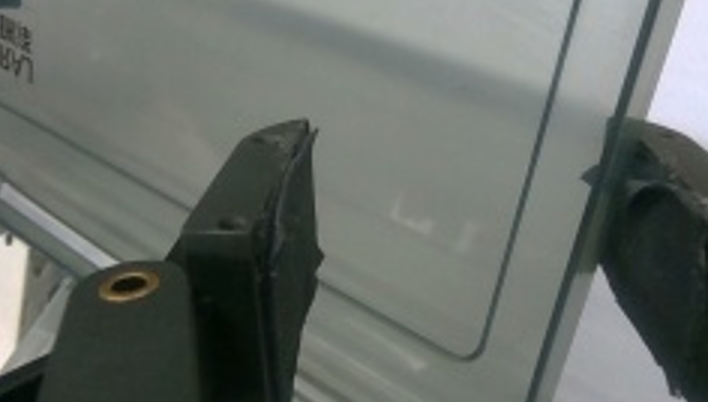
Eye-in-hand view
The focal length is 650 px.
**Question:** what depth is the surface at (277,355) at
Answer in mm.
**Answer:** 76 mm

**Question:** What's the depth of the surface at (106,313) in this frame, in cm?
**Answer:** 6.6 cm

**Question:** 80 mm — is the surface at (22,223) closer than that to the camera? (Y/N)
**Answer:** N

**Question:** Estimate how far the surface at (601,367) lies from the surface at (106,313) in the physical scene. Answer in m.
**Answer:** 0.107 m

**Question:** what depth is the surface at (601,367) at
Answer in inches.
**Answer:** 5.4 in

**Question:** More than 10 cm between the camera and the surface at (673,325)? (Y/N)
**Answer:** N

